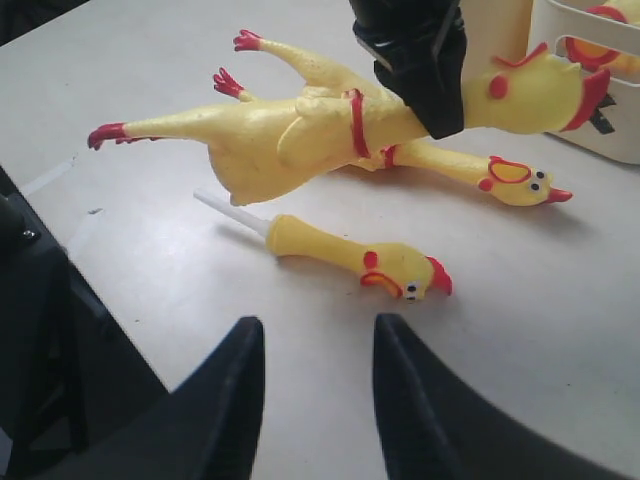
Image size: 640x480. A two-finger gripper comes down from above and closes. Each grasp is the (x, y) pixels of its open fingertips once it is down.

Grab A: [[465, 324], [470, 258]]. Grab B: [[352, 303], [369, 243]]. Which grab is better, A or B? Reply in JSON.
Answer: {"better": "B", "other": "misses"}

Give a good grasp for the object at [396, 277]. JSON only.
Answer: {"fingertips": [[343, 301], [368, 239]]}

